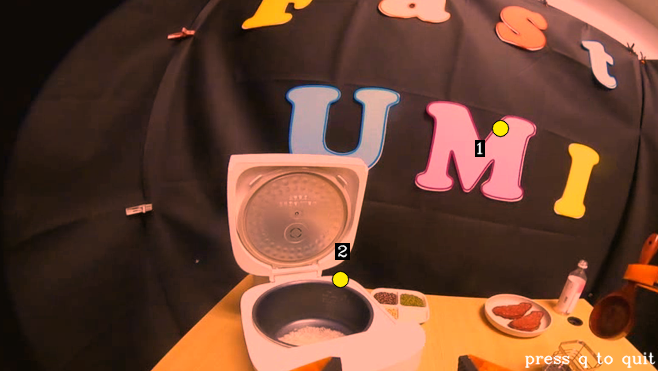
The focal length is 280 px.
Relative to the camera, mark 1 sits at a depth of 0.680 m.
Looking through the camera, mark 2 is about 0.511 m away.
